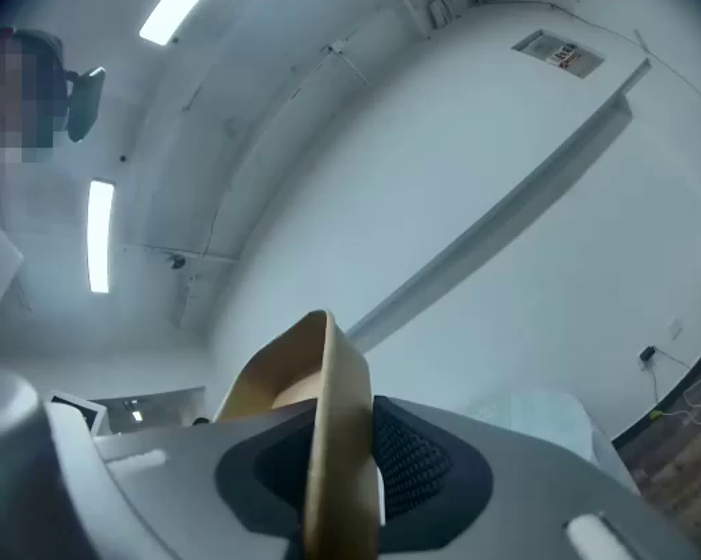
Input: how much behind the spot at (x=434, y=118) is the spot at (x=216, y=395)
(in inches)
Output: Close to 56.7 inches.
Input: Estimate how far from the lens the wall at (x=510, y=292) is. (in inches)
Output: Looks like 34.5 inches.
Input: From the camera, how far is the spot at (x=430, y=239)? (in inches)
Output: 40.5 inches, roughly.
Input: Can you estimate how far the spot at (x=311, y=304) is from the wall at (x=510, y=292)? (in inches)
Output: Roughly 50.3 inches in a straight line.
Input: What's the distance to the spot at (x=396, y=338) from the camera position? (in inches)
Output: 48.4 inches, roughly.
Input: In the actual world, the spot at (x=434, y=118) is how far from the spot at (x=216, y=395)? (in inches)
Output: Around 158.8 inches, point to point.
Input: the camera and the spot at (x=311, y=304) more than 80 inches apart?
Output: no
